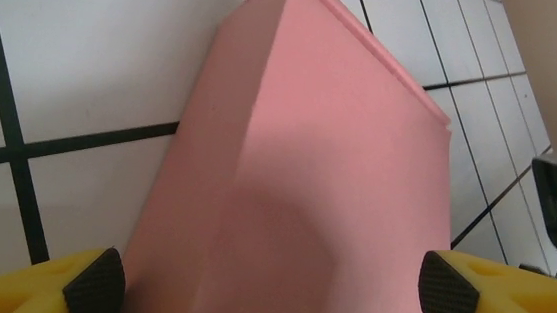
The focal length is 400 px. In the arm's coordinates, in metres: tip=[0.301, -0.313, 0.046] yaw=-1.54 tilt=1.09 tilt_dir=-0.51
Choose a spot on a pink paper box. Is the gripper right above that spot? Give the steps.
Pink paper box: pixel (298, 207)
Spot straight below the gripper: (272, 268)
Error right in the picture ≈ 0.005 m
Error up in the picture ≈ 0.015 m
Picture right, in the arm's axes = (cos(yaw), sin(yaw)) = (cos(-1.54), sin(-1.54)) = (0.031, -1.000)
Picture up, in the arm's axes = (-sin(yaw), cos(yaw)) = (1.000, 0.031)
Move = error right · picture right + error up · picture up = 0.005 · (0.031, -1.000) + 0.015 · (1.000, 0.031) = (0.015, -0.005) m
New position = tip + move = (0.301, -0.313) + (0.015, -0.005) = (0.316, -0.318) m
Distance to move = √(0.015² + (-0.005)²) = 0.016 m
Lined up (within 0.02 m)? 0.016 < 0.02, so yes
